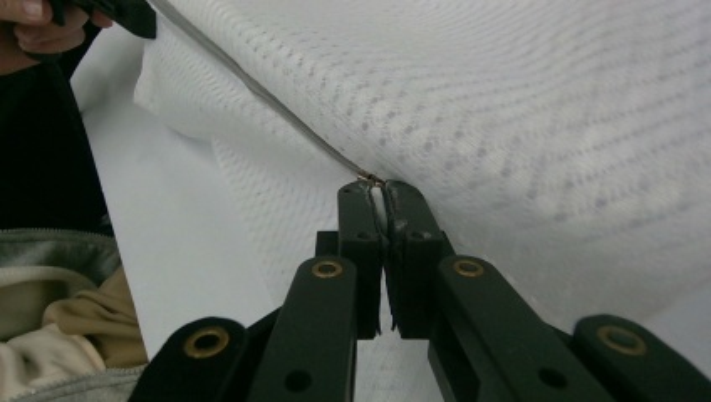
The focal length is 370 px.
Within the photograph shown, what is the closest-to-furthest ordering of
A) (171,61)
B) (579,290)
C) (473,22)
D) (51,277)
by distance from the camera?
1. (579,290)
2. (473,22)
3. (171,61)
4. (51,277)

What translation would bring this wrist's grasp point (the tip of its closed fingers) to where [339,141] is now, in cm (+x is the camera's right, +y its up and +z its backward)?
(-1.4, 2.6, -1.0)

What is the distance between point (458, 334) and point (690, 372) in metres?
0.03

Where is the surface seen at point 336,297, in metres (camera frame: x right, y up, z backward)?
(-0.003, -0.016, -0.062)

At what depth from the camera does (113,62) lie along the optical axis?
39.9cm

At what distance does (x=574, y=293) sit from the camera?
0.314 feet

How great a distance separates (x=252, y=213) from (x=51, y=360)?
24.6cm

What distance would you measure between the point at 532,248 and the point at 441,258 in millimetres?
37

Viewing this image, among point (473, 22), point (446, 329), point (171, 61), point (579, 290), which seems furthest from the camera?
point (171, 61)

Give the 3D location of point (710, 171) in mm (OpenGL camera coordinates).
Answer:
(101, 8, -103)

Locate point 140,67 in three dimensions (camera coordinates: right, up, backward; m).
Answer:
(-0.211, 0.131, -0.356)

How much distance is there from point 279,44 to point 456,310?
116mm

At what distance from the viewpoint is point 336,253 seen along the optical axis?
8.3cm

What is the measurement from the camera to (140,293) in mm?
232

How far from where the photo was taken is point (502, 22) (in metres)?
0.16

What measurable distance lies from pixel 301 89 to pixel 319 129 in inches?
0.62

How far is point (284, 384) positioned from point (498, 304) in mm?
37

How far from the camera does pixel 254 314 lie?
176 millimetres

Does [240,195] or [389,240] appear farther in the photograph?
[240,195]

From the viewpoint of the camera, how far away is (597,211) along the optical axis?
0.11 m

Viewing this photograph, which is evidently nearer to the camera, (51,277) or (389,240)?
(389,240)

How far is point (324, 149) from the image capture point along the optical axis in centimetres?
13.9

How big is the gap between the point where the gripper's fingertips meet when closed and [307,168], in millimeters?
59

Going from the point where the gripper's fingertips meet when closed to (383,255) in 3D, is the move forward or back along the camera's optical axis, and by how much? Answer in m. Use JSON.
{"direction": "back", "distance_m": 0.027}

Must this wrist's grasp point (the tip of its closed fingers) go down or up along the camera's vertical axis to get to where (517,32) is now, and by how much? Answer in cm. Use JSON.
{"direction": "up", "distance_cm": 7.7}

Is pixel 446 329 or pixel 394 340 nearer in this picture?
pixel 446 329

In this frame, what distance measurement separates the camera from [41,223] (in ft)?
1.39
